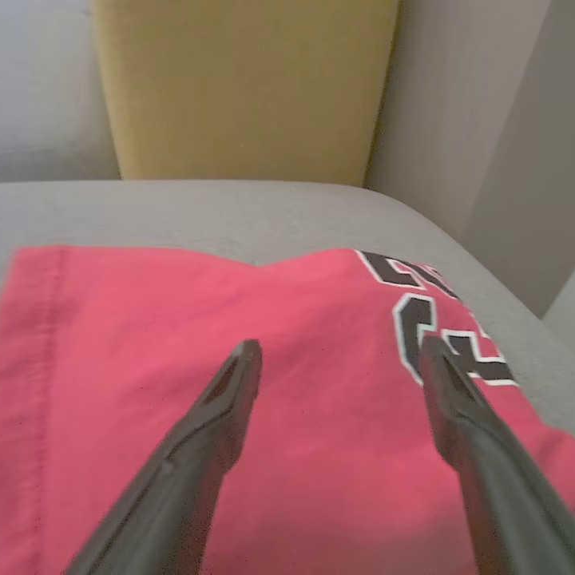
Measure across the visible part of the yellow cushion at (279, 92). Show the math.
Actual span ≈ 30.1 cm
Endpoints: (105, 92), (381, 92)
Span in pixels = 381 − 105 = 276 px
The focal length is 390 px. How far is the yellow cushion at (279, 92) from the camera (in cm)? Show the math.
Distance = focal length × actual span / span in pixels = 390 × 30.1 / 276 = 42.5 cm
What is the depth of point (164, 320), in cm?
13.2
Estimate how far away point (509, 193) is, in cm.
40.7
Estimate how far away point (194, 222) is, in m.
0.273
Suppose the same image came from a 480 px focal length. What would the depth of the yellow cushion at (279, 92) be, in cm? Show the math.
Distance = focal length × actual span / span in pixels = 480 × 30.1 / 276 = 52.3 cm
